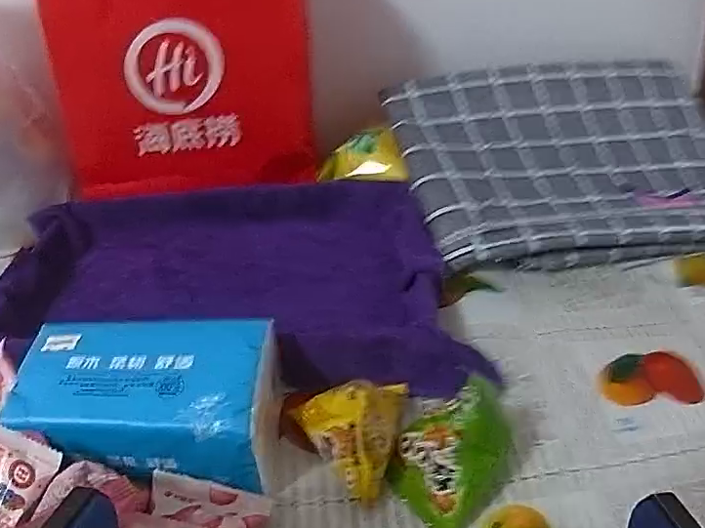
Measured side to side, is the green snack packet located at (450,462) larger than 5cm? yep
